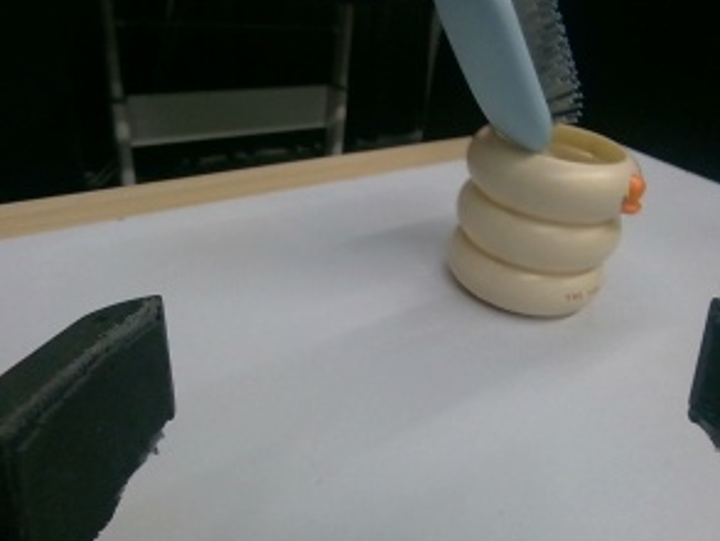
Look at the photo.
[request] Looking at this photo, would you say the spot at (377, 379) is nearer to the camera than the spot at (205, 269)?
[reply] Yes
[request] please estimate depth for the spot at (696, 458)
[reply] Estimated at 9.7 in.
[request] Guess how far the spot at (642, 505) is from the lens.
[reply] That's 8.7 in.
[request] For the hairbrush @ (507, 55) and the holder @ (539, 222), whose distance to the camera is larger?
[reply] I'd go with the holder.
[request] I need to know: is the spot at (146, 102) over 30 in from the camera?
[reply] Yes
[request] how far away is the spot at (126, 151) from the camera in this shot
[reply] Approximately 60.3 in.
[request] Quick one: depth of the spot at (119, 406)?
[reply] Depth: 2.9 in.
